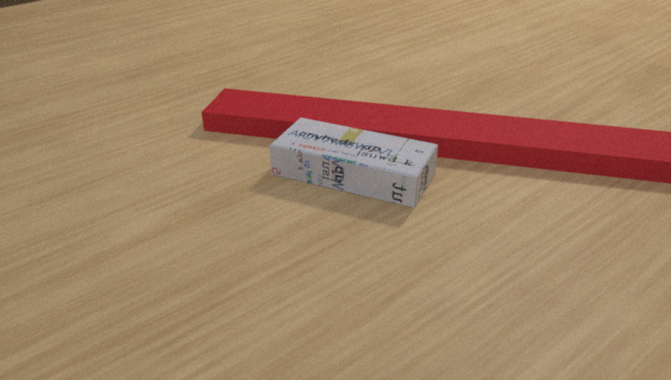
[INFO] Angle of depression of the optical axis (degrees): 33 degrees
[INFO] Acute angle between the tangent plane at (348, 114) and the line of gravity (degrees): 90 degrees
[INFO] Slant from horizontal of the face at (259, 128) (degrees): 90 degrees
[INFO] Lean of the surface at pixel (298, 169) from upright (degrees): 0 degrees
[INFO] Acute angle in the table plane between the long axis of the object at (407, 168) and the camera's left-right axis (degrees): 24 degrees
